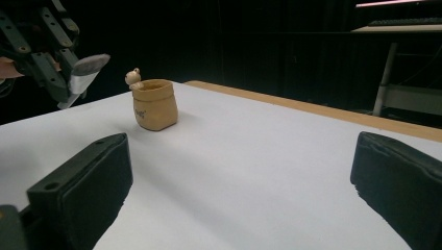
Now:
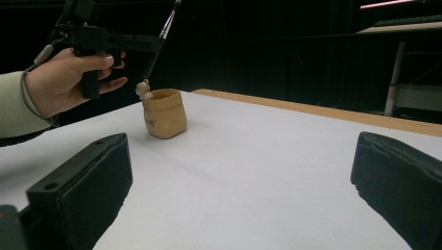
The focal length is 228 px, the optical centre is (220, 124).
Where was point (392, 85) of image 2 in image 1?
[382, 86]
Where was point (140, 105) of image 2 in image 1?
[129, 95]
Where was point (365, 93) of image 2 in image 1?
[355, 92]
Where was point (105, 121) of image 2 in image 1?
[93, 110]
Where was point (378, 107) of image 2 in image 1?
[367, 107]
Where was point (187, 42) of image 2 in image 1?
[180, 31]
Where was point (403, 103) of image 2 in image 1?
[392, 103]
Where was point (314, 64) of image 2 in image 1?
[307, 60]
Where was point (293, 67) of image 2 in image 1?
[286, 62]
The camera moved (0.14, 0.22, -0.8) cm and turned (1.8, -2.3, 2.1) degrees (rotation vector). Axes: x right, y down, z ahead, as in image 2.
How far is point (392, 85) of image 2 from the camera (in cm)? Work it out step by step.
Match in image 1: (382, 86)
Lens distortion: small
With the camera's turn undone = (382, 86) rotated by (-1.8, 2.3, -2.1) degrees = (394, 86)
Disparity in x = 394 - 392 = 2 px, too small to triangulate
Depth by eye ~ 138.0 cm
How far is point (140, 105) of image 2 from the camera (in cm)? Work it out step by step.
Match in image 1: (129, 95)
Lens distortion: small
With the camera's turn undone = (129, 95) rotated by (-1.8, 2.3, -2.1) degrees = (139, 106)
Disparity in x = 139 - 140 = -1 px, too small to triangulate
Depth by eye ~ 63.1 cm
